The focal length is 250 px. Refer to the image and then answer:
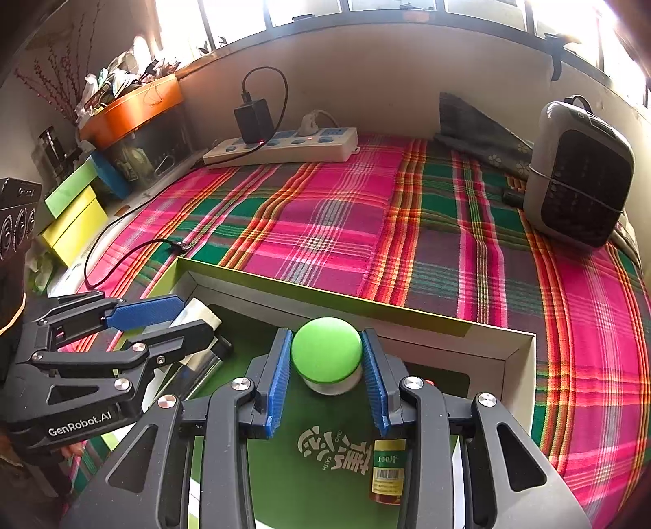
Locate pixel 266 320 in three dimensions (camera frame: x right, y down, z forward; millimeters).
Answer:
(-39, 32, 165)

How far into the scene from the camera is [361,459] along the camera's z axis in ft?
0.333

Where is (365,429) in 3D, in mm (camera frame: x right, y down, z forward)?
(22, 82, 112)

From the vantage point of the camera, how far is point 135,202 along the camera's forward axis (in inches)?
15.20

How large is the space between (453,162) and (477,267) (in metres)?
0.188

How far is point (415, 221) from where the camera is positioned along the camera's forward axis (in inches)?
8.25

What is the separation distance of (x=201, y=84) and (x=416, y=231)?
524 mm

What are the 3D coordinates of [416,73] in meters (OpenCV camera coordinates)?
(0.133, -0.286, 0.256)

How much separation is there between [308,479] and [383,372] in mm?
78

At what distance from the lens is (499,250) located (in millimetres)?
174

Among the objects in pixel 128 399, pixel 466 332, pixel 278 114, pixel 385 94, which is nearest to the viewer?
pixel 128 399

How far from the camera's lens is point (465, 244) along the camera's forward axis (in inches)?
7.24

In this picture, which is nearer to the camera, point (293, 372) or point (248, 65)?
point (293, 372)

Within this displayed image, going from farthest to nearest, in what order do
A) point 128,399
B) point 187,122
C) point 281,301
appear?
1. point 187,122
2. point 281,301
3. point 128,399

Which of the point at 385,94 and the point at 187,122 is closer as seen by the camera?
the point at 385,94

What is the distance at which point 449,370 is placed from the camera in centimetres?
12.2

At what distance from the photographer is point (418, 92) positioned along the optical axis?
278mm

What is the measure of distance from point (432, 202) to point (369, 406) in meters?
0.196

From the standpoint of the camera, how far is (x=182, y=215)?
0.960 ft

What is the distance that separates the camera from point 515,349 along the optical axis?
0.334 ft

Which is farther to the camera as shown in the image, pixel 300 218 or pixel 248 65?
pixel 248 65

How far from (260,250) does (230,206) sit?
101 millimetres

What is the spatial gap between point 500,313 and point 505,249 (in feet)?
0.226
